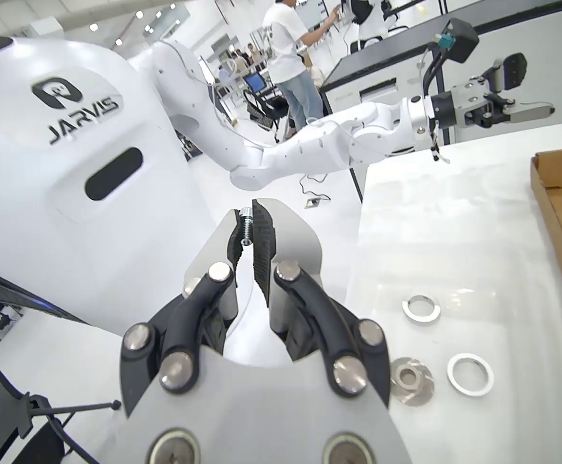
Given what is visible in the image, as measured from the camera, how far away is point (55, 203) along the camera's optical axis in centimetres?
16.9

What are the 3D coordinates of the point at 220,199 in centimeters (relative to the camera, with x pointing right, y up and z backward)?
(-72.2, 36.4, -257.3)

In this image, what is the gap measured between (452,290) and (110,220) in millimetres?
458

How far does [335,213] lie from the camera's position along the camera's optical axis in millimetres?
1685

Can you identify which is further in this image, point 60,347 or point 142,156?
point 60,347

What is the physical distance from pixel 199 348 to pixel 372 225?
1.616ft

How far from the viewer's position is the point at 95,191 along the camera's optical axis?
7.61 inches

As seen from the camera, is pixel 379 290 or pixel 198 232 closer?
pixel 198 232

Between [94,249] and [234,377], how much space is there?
0.217 metres

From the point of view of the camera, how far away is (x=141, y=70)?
1.006 ft

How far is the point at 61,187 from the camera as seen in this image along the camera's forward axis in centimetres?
17.1

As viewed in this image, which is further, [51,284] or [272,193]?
[272,193]

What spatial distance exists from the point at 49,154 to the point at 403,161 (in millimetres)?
669

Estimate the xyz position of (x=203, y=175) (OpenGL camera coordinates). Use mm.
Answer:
(-1255, 883, -3516)

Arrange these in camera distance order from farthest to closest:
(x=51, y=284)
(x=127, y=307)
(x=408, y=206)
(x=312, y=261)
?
(x=408, y=206) > (x=127, y=307) > (x=51, y=284) > (x=312, y=261)

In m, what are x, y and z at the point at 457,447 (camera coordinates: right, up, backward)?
(0.194, -0.235, -0.246)

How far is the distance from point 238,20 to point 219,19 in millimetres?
453

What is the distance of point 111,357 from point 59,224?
2022 mm

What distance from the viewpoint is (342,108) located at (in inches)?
32.58

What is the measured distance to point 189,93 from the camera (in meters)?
0.361

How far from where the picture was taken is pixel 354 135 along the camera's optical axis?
1.334 feet

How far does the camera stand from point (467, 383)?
27.8 centimetres

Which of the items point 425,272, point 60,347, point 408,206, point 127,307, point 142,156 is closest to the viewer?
point 142,156
